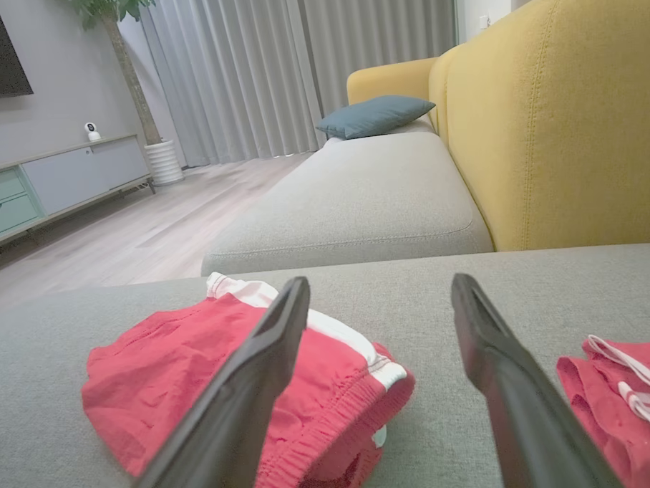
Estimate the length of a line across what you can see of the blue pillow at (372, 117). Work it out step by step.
Physical size: about 54.1 cm
Edge pixels: (323, 132), (427, 101)
Size in the image = sqrt((427 - 323)^2 + (132 - 101)^2) = 109 px
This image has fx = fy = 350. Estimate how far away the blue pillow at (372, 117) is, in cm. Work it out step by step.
Distance = focal length * physical size / size in the image = 350 * 54.1 / 109 = 173.7 cm
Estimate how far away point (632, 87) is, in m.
0.424
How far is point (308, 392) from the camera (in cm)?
18.6
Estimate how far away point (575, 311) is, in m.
0.299
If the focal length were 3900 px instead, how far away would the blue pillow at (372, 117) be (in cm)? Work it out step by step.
Distance = focal length * physical size / size in the image = 3900 * 54.1 / 109 = 1935.7 cm
